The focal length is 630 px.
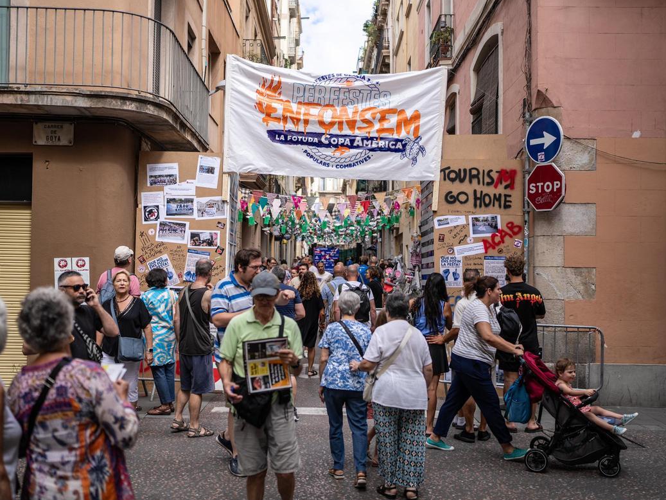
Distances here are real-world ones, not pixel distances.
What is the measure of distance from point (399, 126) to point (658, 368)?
523 centimetres

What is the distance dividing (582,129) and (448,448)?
5.48 m

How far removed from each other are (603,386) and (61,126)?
891 centimetres

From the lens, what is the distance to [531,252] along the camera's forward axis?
9.62 m

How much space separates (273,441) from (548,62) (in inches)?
301

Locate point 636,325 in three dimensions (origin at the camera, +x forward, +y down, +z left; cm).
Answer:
(943, 112, -450)

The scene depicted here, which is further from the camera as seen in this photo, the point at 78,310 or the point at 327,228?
the point at 327,228

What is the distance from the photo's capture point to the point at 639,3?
962 centimetres

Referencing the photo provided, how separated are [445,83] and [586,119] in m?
2.19

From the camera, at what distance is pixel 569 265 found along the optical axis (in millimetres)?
9475

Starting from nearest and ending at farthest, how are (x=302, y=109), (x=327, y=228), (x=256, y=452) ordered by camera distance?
(x=256, y=452) < (x=302, y=109) < (x=327, y=228)

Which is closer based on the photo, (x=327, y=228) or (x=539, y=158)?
(x=539, y=158)

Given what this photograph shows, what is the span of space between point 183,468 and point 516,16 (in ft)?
29.6

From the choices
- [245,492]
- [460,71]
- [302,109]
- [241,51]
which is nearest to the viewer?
[245,492]

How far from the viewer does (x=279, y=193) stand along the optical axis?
3102cm

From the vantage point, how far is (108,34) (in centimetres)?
936

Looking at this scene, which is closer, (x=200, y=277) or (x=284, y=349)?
(x=284, y=349)

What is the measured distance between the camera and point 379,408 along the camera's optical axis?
5.30 m

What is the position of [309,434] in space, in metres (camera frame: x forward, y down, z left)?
(7.24, 2.12, 0.27)

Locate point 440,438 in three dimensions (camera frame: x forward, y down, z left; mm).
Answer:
(6771, 2022, -1149)

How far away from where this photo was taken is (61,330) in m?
2.82

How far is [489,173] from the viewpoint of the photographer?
9.95m

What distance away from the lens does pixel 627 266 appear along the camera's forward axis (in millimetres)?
9480
